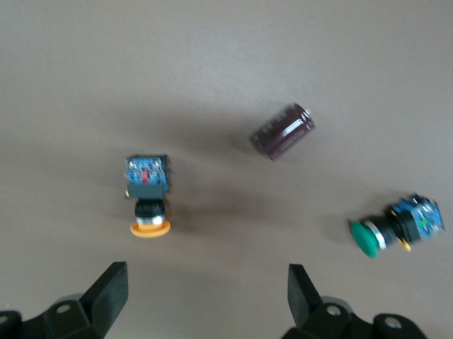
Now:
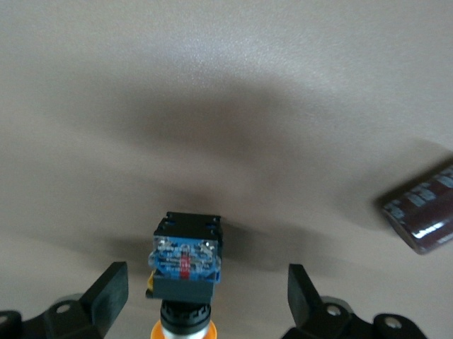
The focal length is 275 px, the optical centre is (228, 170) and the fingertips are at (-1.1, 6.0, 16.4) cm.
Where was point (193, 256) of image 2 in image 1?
[148, 170]
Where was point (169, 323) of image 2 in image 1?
[139, 213]
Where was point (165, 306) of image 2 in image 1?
[137, 205]
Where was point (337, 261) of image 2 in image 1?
[237, 176]
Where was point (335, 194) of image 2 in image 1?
[231, 137]
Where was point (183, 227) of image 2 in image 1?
[142, 155]
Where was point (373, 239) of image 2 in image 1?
[254, 159]
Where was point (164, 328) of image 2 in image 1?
[137, 217]
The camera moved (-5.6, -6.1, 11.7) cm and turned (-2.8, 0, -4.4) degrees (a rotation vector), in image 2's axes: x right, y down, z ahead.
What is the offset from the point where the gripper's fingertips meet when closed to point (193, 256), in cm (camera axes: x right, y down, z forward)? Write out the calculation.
Same point in image 1: (148, 170)
Lens distortion: small
Corrected for the turn = (148, 170) rotated by (2.8, 0, 4.4) degrees = (149, 150)
Shift in y = 150 - 256 = -106 px
Pixels from centre = 150 - 170 = -20 px
Depth = (focal length * move down - pixels from centre * move ahead) / shift = (275 * (-6.1) - (-20) * 11.7) / (-106) = (-1677.5 - (-234)) / (-106) = -1443.5 / (-106) = 13.6 cm
Right of the camera = (x - centre x) * depth / focal length = (193 - 228) * 13.6 / 275 = -1.7 cm
Down from the camera = (y - centre y) * depth / focal length = (256 - 170) * 13.6 / 275 = 4.3 cm
Offset = (right, down, depth) - fingertips = (-1.7, 4.3, 13.6) - (-1.1, 6.0, 16.4) = (-0.6, -1.7, -2.8) cm
Between the fingers? no
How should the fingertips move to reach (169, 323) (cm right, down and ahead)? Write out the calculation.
Same point in image 1: (139, 213)
Lens distortion: small
Corrected for the turn = (139, 213) rotated by (2.8, 0, 4.4) degrees = (137, 192)
Shift in y = 192 - 323 = -131 px
Pixels from centre = 192 - 170 = 22 px
Depth = (focal length * move down - pixels from centre * move ahead) / shift = (275 * (-6.1) - 22 * 11.7) / (-131) = (-1677.5 - 257.4) / (-131) = -1934.9 / (-131) = 14.8 cm
Right of the camera = (x - centre x) * depth / focal length = (169 - 228) * 14.8 / 275 = -3.2 cm
Down from the camera = (y - centre y) * depth / focal length = (323 - 170) * 14.8 / 275 = 8.2 cm
Offset = (right, down, depth) - fingertips = (-3.2, 8.2, 14.8) - (-1.1, 6.0, 16.4) = (-2.1, 2.2, -1.6) cm
Between the fingers? no
